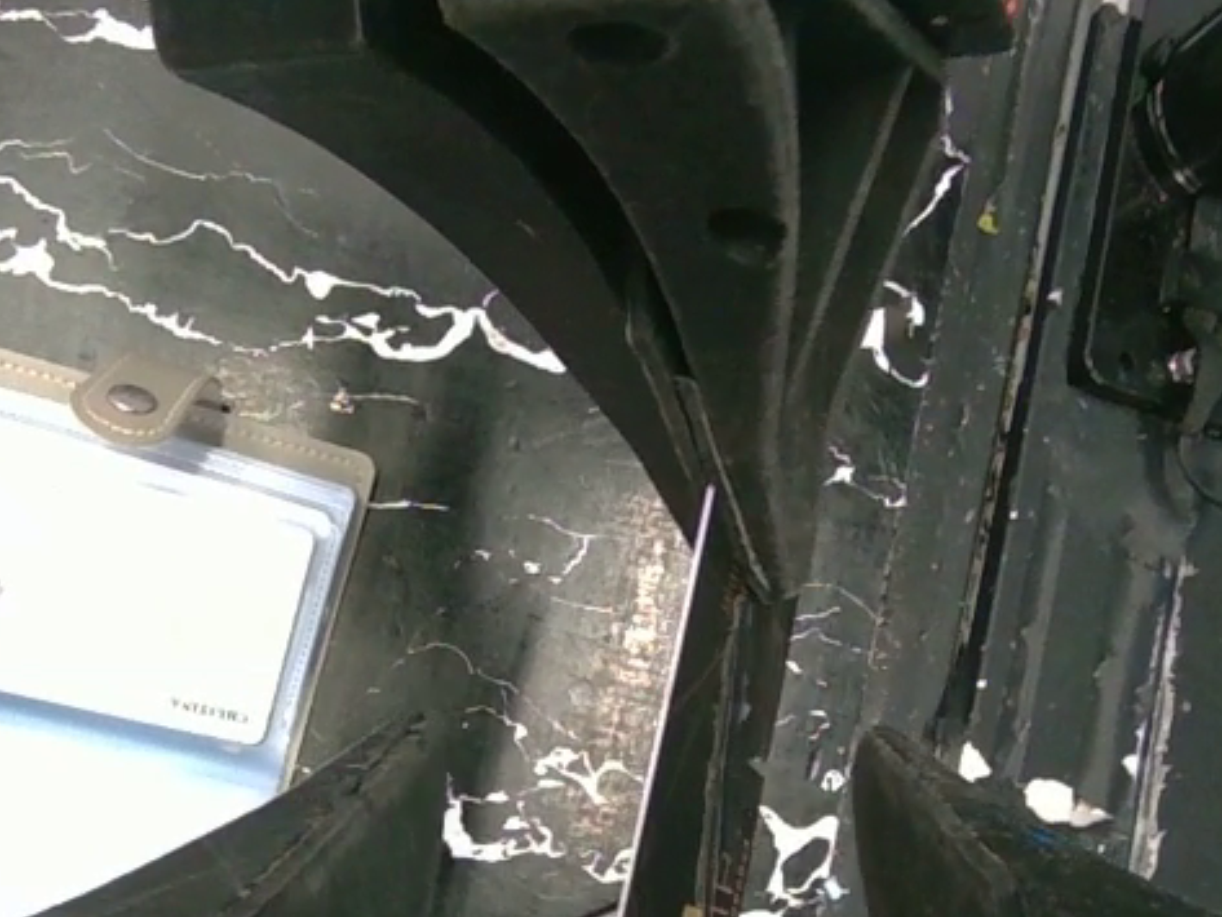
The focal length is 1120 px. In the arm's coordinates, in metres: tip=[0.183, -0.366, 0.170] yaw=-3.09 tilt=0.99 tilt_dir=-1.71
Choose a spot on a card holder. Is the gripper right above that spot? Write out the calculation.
Card holder: pixel (63, 719)
Where the gripper would land: (488, 720)
Error right in the picture ≈ -0.101 m
Error up in the picture ≈ 0.000 m
Picture right, in the arm's axes = (cos(yaw), sin(yaw)) = (cos(-3.09), sin(-3.09)) = (-0.999, -0.052)
Picture up, in the arm's axes = (-sin(yaw), cos(yaw)) = (0.052, -0.999)
Move = error right × picture right + error up × picture up = -0.101 × (-0.999, -0.052) + 0.000 × (0.052, -0.999) = (0.101, 0.005) m
Goal = tip + move = (0.183, -0.366) + (0.101, 0.005) = (0.284, -0.361) m
Distance to move = √(0.101² + 0.005²) = 0.101 m
Lined up (within 0.02 m)? 0.101 ≥ 0.02, so no
